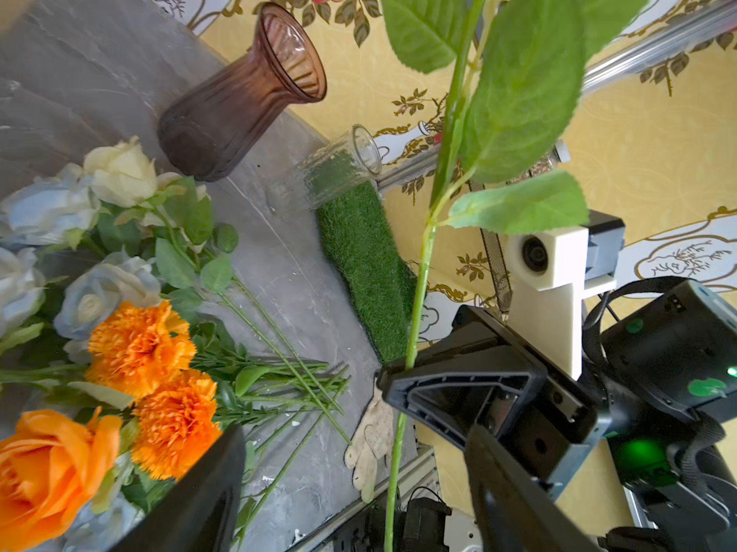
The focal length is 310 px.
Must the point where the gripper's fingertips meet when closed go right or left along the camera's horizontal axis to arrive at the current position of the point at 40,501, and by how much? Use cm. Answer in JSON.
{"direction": "left", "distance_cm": 17.2}

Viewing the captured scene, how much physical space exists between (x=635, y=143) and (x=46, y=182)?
0.975 metres

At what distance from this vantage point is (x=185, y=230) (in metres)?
0.338

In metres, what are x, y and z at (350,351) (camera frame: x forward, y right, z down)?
(0.630, -0.038, 0.142)

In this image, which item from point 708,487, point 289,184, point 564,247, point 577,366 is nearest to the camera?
point 564,247

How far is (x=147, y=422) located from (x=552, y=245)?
28.9cm

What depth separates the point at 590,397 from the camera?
0.168 m

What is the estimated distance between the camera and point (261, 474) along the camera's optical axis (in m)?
0.404

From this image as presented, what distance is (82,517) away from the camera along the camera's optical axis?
0.240 meters

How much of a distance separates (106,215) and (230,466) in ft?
1.083

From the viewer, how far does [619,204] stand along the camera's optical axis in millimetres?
694

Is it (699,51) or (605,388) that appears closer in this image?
(605,388)

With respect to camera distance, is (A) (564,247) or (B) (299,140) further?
(B) (299,140)

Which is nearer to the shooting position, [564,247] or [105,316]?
[564,247]

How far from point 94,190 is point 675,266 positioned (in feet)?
3.056

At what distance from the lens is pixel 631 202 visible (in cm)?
68.4

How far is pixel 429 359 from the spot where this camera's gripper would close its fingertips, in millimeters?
93

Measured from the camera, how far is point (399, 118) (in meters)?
0.781

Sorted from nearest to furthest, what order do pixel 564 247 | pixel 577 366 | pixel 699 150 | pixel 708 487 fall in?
1. pixel 564 247
2. pixel 577 366
3. pixel 708 487
4. pixel 699 150

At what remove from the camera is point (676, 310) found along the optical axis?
18.9cm

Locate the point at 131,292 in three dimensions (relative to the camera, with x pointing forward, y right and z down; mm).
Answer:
(243, -196, 13)

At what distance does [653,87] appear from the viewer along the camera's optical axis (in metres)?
0.685

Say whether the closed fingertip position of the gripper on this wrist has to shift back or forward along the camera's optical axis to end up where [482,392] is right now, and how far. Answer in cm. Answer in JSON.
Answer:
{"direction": "forward", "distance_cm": 8.9}

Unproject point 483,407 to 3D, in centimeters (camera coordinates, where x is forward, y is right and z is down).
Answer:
(18.6, 6.6, 7.2)

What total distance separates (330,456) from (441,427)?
398mm

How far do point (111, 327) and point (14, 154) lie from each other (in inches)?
7.99

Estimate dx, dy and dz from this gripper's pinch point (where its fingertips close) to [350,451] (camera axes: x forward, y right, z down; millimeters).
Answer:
(459, -29, 244)
